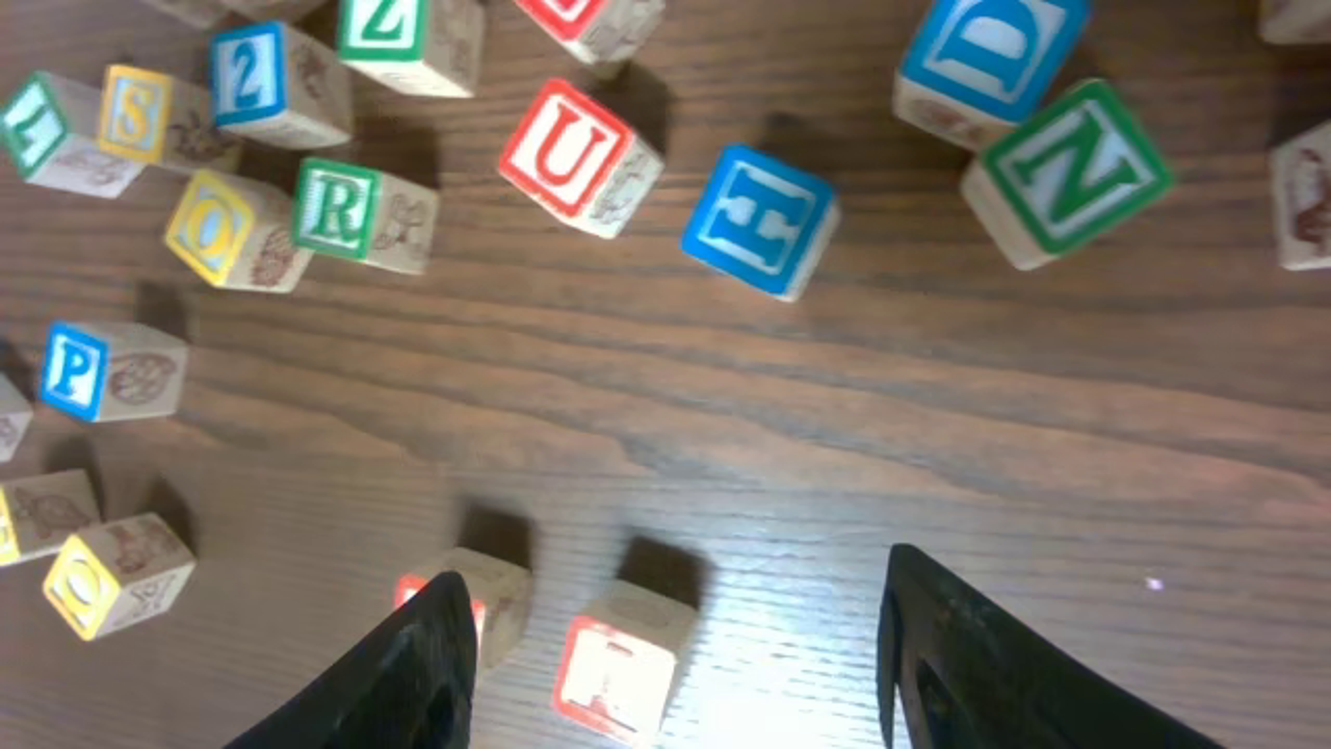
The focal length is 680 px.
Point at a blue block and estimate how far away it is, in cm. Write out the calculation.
Position in the image: (75, 350)
Endpoints: (65, 410), (83, 331)
Span in pixels = sqrt((83 - 65)**2 + (410 - 331)**2) = 81 px
Physical span ~ 3.0 cm
Depth = focal length * physical span / span in pixels = 680 * 3.0 / 81 = 25.2 cm
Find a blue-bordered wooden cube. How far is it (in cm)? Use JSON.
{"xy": [279, 73], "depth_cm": 20.9}
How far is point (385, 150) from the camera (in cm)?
23.5
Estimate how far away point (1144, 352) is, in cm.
17.1
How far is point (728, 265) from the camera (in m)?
0.170
